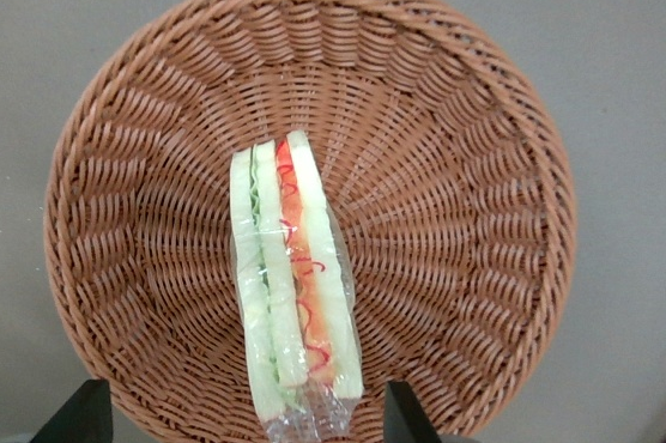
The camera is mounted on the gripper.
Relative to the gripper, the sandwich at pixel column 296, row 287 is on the right.
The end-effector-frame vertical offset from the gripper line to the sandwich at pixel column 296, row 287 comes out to 22 mm up.
